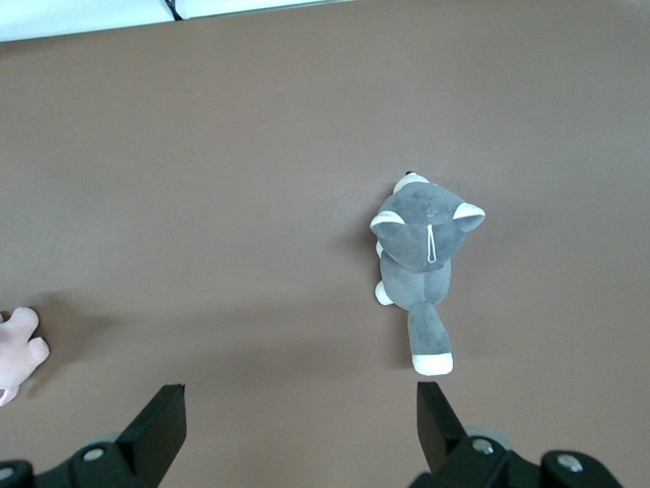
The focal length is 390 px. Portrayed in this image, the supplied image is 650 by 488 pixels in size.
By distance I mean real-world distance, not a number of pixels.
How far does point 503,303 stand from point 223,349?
0.45 metres

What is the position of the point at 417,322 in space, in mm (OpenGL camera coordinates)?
(123, -105, -533)

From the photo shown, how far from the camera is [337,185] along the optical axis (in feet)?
2.06

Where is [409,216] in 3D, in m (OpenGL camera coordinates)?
(0.100, 0.036, -0.476)

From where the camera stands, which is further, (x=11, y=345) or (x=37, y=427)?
(x=37, y=427)

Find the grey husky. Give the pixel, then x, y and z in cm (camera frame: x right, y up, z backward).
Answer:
(418, 264), at (11.6, -2.4, -50.2)

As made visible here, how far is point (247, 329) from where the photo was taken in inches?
24.93

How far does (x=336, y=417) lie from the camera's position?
0.63m

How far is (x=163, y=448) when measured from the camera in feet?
0.42

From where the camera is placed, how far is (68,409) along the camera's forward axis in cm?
64.1

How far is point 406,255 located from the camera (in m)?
0.50

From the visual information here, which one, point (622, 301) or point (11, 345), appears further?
point (622, 301)

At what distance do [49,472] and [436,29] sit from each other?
0.70 m

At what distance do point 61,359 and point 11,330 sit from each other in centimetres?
8.7

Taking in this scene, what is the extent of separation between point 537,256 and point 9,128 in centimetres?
87.9

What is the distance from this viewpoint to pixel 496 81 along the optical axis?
618mm

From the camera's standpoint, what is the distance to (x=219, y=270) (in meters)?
0.63
